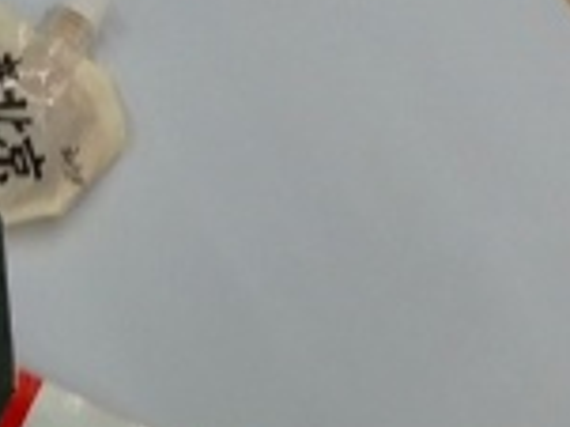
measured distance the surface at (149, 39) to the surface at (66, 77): 4.7 cm
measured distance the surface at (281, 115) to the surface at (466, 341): 11.5 cm
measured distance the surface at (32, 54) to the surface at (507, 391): 21.6 cm
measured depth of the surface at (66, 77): 29.6 cm
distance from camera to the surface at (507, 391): 31.1 cm
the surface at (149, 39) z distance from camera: 33.0 cm
